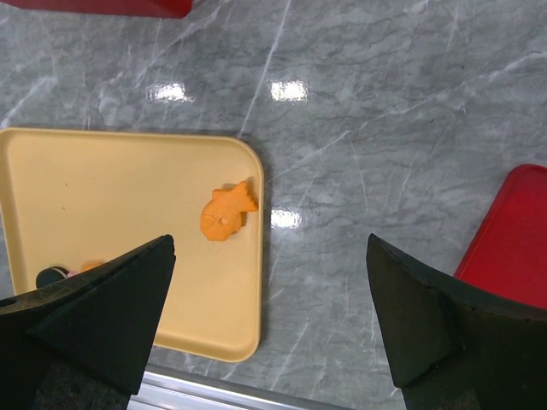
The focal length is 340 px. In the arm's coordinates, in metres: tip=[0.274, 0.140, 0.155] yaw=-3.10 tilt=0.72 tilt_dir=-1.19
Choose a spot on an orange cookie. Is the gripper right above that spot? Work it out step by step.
Orange cookie: pixel (220, 219)
Going straight down, the gripper lands at: (322, 191)
Error right in the picture ≈ -0.086 m
Error up in the picture ≈ -0.027 m
Picture right, in the arm's axes = (cos(yaw), sin(yaw)) = (cos(-3.10), sin(-3.10)) = (-0.999, -0.042)
Picture up, in the arm's axes = (-sin(yaw), cos(yaw)) = (0.042, -0.999)
Move = error right · picture right + error up · picture up = -0.086 · (-0.999, -0.042) + (-0.027) · (0.042, -0.999) = (0.085, 0.031) m
Target = tip + move = (0.274, 0.140) + (0.085, 0.031) = (0.359, 0.171) m
Length of the move = √(0.085² + 0.031²) = 0.090 m
Lined up (within 0.02 m)? 0.090 ≥ 0.02, so no
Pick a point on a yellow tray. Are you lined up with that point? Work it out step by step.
Yellow tray: pixel (86, 196)
Going straight down, the gripper lands at: (322, 191)
Error right in the picture ≈ -0.246 m
Error up in the picture ≈ -0.016 m
Picture right, in the arm's axes = (cos(yaw), sin(yaw)) = (cos(-3.10), sin(-3.10)) = (-0.999, -0.042)
Picture up, in the arm's axes = (-sin(yaw), cos(yaw)) = (0.042, -0.999)
Move = error right · picture right + error up · picture up = -0.246 · (-0.999, -0.042) + (-0.016) · (0.042, -0.999) = (0.245, 0.026) m
Target = tip + move = (0.274, 0.140) + (0.245, 0.026) = (0.519, 0.166) m
Length of the move = √(0.245² + 0.026²) = 0.246 m
Lined up (within 0.02 m)? 0.246 ≥ 0.02, so no
